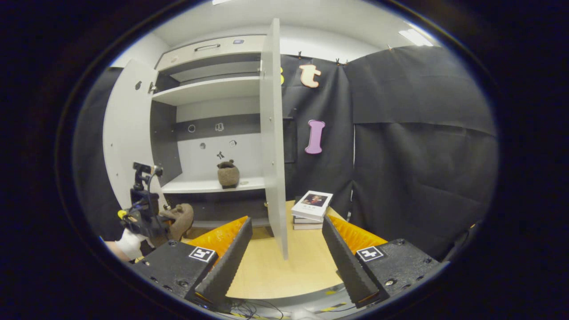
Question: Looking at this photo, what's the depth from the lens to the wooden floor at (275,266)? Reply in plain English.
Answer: 408 millimetres.

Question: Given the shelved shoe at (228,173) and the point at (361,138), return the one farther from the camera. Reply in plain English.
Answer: The point at (361,138) is the more distant one.

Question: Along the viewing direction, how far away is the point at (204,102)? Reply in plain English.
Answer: It's about 616 millimetres away.

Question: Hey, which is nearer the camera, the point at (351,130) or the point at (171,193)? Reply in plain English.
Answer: The closer one is the point at (171,193).

